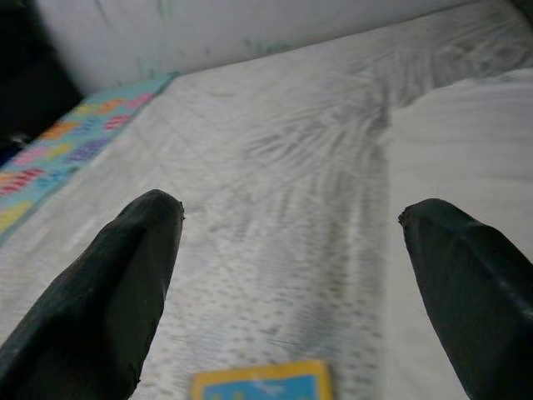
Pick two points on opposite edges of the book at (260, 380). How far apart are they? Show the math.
True size: about 17.0 cm
Edges: (191, 380), (331, 380)
Apparent size = 331 - 191 = 140 px
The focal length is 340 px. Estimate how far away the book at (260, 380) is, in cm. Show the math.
Distance from the camera = focal length * true size / apparent size = 340 * 17.0 / 140 = 41.3 cm
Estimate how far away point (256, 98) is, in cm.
104.7
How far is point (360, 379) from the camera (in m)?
0.38
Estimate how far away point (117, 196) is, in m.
0.86
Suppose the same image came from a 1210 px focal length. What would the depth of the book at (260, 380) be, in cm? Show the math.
Distance from the camera = focal length * true size / apparent size = 1210 * 17.0 / 140 = 146.9 cm
